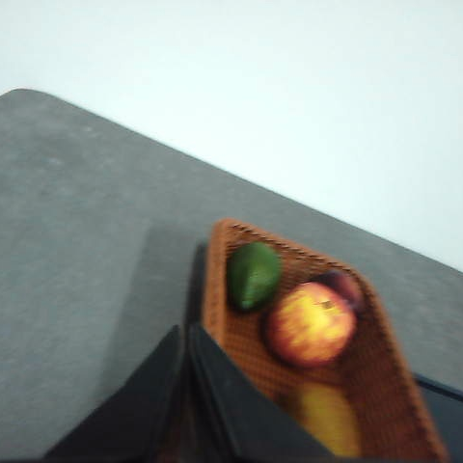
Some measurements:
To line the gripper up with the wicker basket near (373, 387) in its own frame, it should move 164 mm to the right and 195 mm down.
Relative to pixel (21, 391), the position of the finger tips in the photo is higher.
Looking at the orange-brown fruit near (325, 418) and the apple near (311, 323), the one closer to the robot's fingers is the orange-brown fruit.
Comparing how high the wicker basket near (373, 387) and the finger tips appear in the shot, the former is lower.
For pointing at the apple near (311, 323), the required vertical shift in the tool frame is down.
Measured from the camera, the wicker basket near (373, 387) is 392 mm away.
